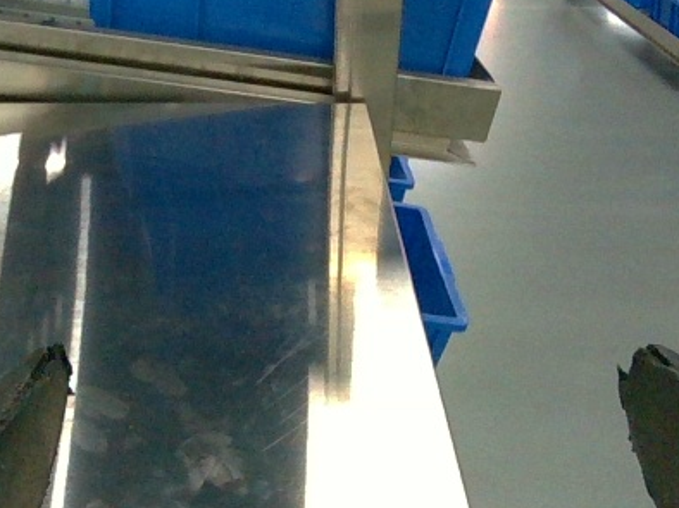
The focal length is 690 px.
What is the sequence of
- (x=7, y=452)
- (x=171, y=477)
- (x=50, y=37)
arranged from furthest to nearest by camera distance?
1. (x=50, y=37)
2. (x=171, y=477)
3. (x=7, y=452)

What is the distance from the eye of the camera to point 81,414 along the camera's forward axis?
0.359 meters

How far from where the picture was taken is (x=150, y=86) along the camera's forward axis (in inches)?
28.58

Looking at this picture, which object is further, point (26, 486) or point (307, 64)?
point (307, 64)

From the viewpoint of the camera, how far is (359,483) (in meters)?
0.338

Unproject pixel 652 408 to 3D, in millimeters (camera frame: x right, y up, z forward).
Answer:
(41, -20, 96)

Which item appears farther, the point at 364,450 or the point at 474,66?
the point at 474,66

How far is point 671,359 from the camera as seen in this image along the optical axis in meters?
0.094

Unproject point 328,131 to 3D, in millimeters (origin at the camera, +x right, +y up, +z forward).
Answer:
(-12, 122, 680)

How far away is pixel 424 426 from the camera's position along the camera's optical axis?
1.216ft

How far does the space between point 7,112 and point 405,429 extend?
54.6cm

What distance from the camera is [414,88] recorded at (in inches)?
31.24

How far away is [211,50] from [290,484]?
54.3 cm

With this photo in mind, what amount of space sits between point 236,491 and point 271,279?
17.2cm

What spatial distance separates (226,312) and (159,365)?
2.42 inches

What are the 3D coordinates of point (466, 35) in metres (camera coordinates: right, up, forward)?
(0.145, 0.253, 0.793)

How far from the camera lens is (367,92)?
2.407 ft

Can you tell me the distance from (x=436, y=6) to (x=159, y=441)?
59.9 cm

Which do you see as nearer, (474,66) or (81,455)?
(81,455)

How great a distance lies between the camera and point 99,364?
391 millimetres

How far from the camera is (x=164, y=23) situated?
0.773 metres

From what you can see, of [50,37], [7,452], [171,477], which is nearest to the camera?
[7,452]

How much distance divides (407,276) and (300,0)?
0.420m
